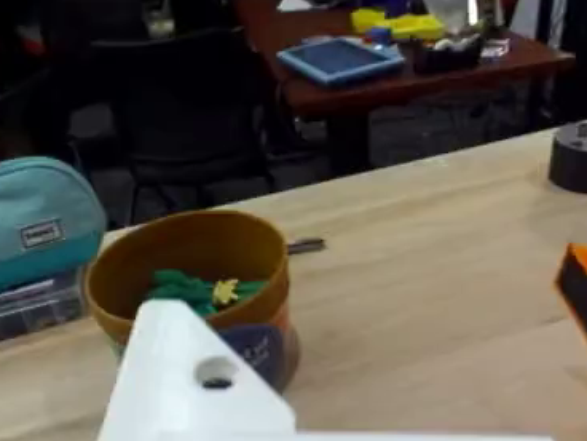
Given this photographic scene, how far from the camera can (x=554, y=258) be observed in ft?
1.704

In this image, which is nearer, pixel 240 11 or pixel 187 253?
pixel 187 253

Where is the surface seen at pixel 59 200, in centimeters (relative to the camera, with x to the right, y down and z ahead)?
(-20.2, -1.7, 50.3)

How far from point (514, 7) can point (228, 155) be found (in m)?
2.442

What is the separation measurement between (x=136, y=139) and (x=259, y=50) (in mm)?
464

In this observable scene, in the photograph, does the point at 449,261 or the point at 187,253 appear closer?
the point at 187,253

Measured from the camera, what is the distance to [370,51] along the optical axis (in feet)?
4.709

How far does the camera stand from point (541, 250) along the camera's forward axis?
531 millimetres

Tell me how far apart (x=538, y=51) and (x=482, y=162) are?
2.830 ft

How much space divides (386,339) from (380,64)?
100.7 cm

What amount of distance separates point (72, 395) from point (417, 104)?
3.090m

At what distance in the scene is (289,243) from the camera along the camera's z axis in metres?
0.582

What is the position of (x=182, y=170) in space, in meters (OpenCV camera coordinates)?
(-0.350, -0.159, 1.838)

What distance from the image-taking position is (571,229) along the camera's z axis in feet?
1.827

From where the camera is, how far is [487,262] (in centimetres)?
52.4

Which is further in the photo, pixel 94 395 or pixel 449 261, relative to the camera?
pixel 449 261

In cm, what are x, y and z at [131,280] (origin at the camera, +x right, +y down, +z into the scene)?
(-12.3, 4.6, 44.1)

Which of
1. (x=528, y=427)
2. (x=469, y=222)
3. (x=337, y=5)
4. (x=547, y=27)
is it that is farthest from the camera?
(x=547, y=27)

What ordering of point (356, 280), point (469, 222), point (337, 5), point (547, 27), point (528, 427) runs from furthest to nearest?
1. point (547, 27)
2. point (337, 5)
3. point (469, 222)
4. point (356, 280)
5. point (528, 427)

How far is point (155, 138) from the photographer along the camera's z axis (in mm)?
1800

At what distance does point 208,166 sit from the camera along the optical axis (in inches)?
72.63

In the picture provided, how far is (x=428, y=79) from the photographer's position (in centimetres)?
132.3

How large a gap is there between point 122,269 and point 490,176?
0.432 m
